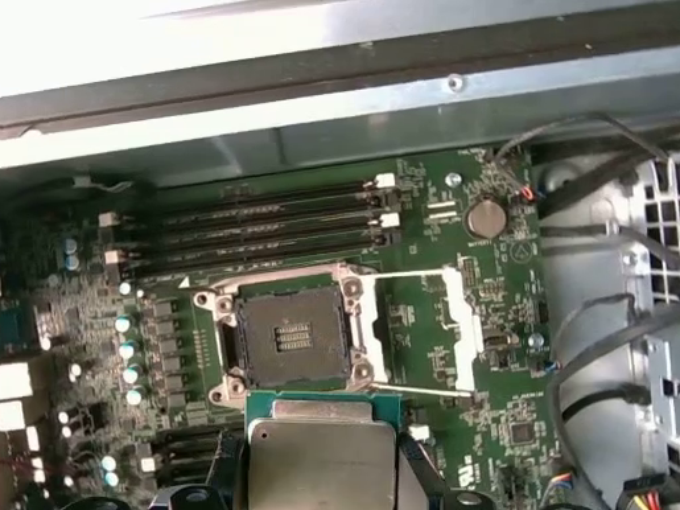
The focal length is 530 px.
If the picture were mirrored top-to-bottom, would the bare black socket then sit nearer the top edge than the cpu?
no

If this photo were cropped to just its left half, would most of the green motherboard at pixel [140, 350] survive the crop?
yes

